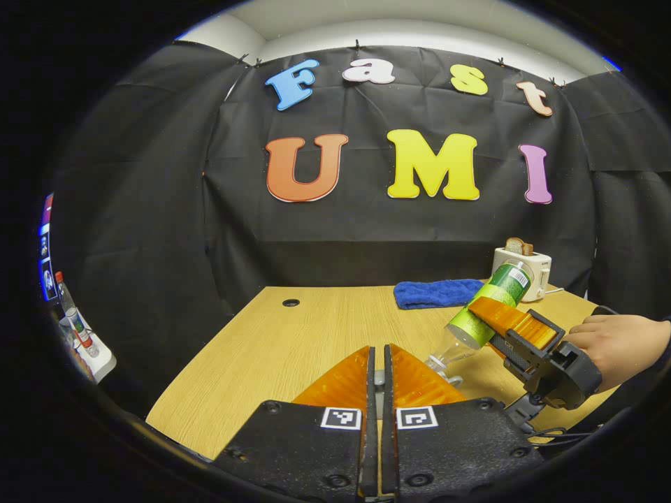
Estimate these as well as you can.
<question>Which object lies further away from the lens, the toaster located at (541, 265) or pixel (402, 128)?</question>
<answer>pixel (402, 128)</answer>
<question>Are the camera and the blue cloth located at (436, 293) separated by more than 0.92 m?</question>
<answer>Nope</answer>
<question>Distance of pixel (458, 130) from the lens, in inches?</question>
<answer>24</answer>
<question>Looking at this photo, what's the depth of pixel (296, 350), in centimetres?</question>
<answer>40</answer>
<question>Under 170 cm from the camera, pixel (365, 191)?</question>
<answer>Yep</answer>
